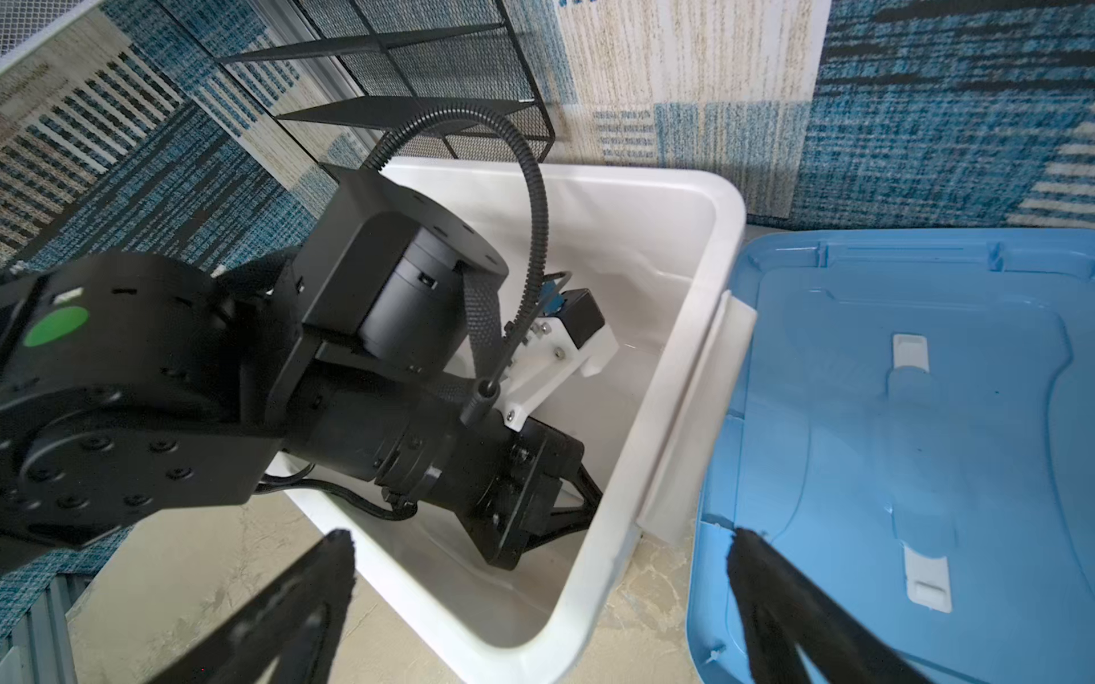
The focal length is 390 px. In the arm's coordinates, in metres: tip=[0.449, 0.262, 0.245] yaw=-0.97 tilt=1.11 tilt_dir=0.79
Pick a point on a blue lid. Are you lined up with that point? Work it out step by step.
Blue lid: at (872, 461)
Where the gripper would land if lowered straight down: (591, 576)
Offset right in the image ≈ 0.156 m
Offset up in the image ≈ 0.068 m
Image right, in the arm's axes = (cos(yaw), sin(yaw)) = (cos(-0.97), sin(-0.97)) = (0.565, -0.825)
Image up, in the arm's axes = (-sin(yaw), cos(yaw)) = (0.825, 0.565)
Move = offset right × image right + offset up × image up = 0.156 × (0.565, -0.825) + 0.068 × (0.825, 0.565) = (0.144, -0.090) m
New position = tip + move = (0.449, 0.262) + (0.144, -0.090) = (0.593, 0.172) m
Distance to move = √(0.144² + (-0.090)²) = 0.170 m
Lined up (within 0.02 m)? 0.170 ≥ 0.02, so no
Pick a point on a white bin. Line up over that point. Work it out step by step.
White bin: at (644, 226)
Where the gripper would land if lowered straight down: (591, 576)
Offset right in the image ≈ 0.043 m
Offset up in the image ≈ 0.171 m
Image right, in the arm's axes = (cos(yaw), sin(yaw)) = (cos(-0.97), sin(-0.97)) = (0.565, -0.825)
Image up, in the arm's axes = (-sin(yaw), cos(yaw)) = (0.825, 0.565)
Move = offset right × image right + offset up × image up = 0.043 × (0.565, -0.825) + 0.171 × (0.825, 0.565) = (0.165, 0.061) m
New position = tip + move = (0.449, 0.262) + (0.165, 0.061) = (0.614, 0.323) m
Distance to move = √(0.165² + 0.061²) = 0.176 m
Lined up before the move (within 0.02 m)? 0.176 ≥ 0.02, so no
